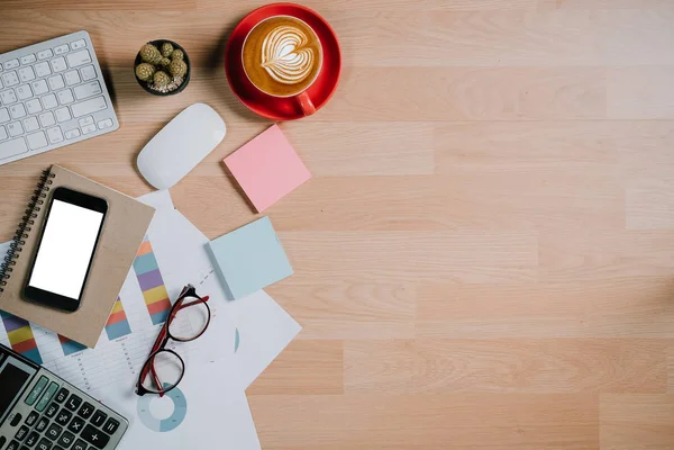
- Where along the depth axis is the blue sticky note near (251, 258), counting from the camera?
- 113.1 cm
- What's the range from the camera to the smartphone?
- 111.6 cm
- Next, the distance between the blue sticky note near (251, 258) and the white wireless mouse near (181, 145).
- 15.3 cm
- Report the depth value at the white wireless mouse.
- 111.4 cm
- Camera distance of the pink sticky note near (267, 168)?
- 112.8 cm
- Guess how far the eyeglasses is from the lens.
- 113.9 cm
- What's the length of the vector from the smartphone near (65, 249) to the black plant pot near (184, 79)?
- 24.0 cm
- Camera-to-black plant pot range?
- 109.6 cm
